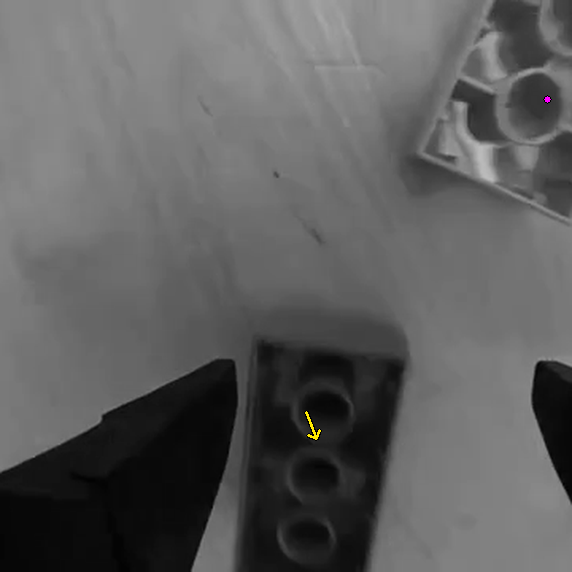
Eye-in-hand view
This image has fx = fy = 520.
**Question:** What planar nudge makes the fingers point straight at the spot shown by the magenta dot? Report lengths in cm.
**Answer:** Roughly 2.4 centimetres right and 5.5 centimetres up.

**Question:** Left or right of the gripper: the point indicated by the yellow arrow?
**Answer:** Left.

